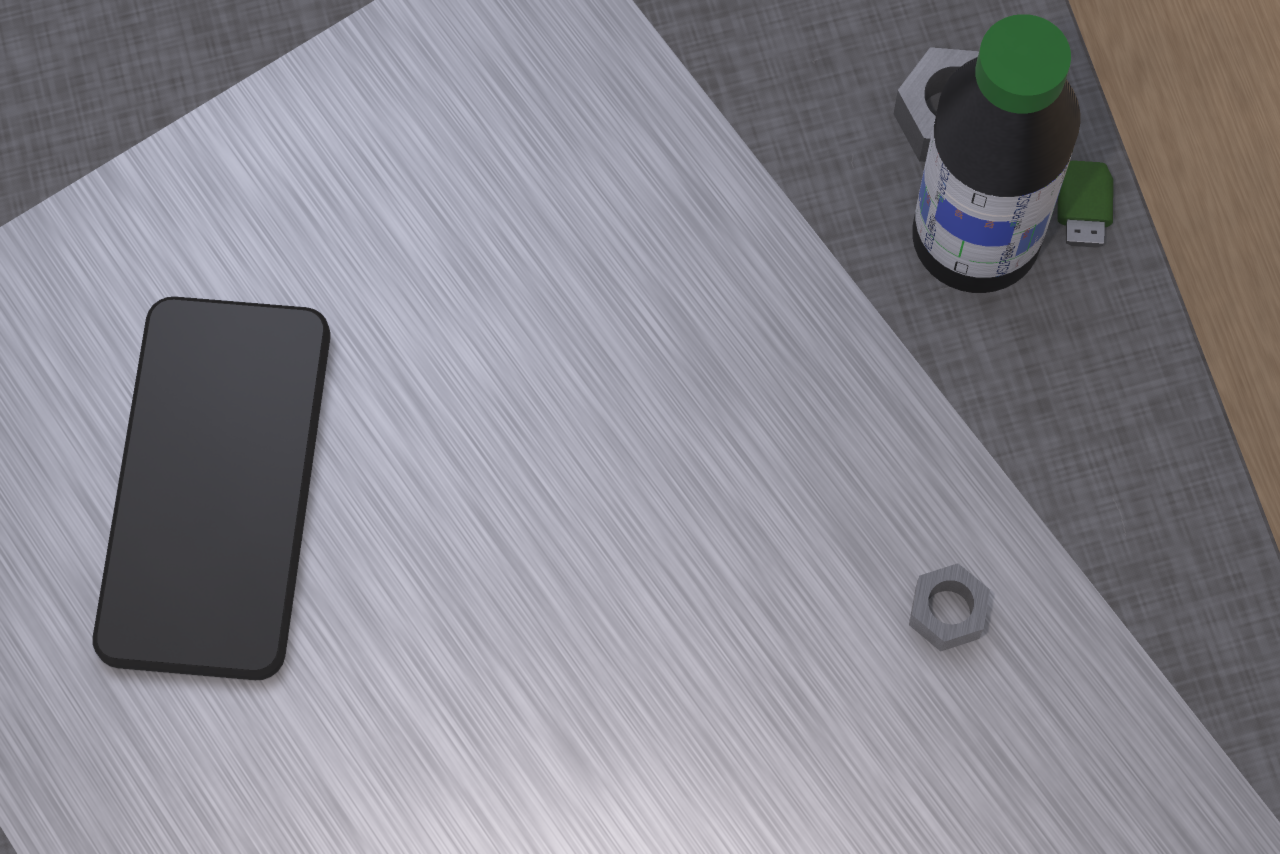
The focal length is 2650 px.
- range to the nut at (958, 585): 94.8 cm
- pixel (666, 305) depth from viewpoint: 99.7 cm
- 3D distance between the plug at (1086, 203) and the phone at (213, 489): 34.3 cm
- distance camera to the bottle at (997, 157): 89.7 cm
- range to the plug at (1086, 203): 100.1 cm
